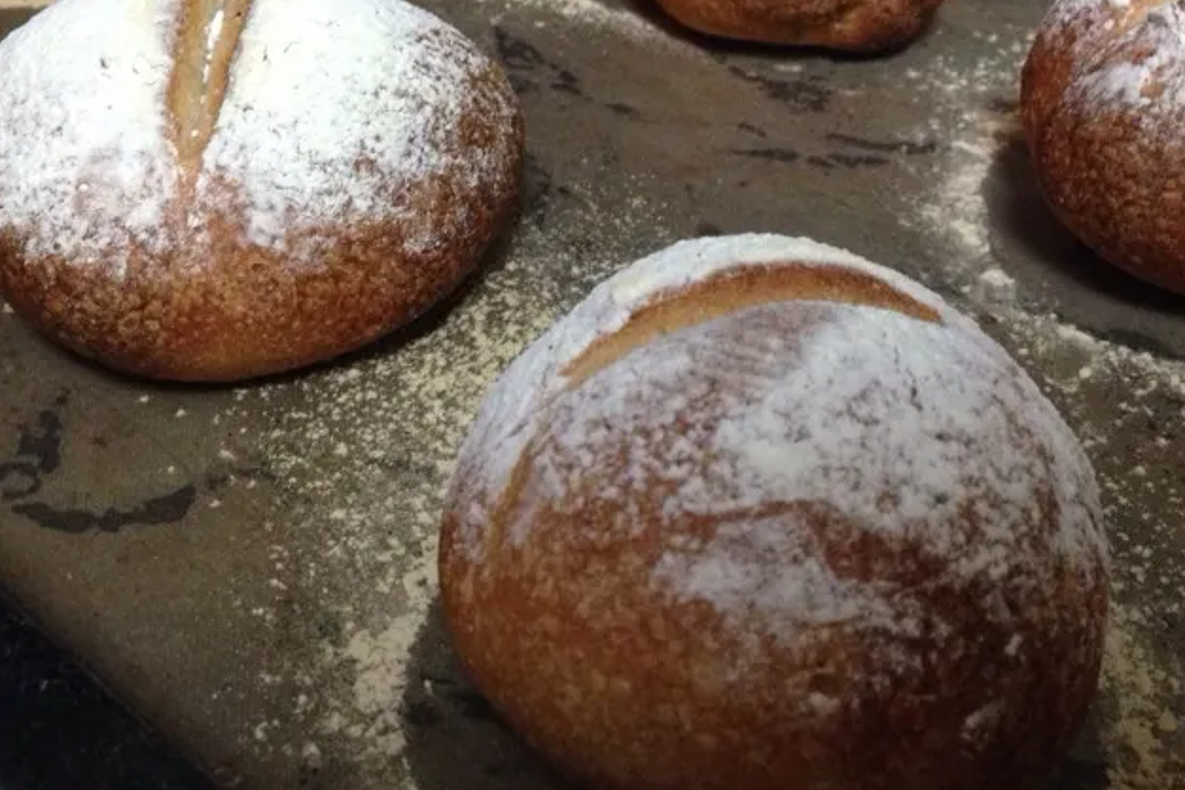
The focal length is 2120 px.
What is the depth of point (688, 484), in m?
0.300
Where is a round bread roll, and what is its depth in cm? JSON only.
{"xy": [780, 554], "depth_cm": 29.4}
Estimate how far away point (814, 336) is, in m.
0.316
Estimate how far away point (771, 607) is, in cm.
29.3
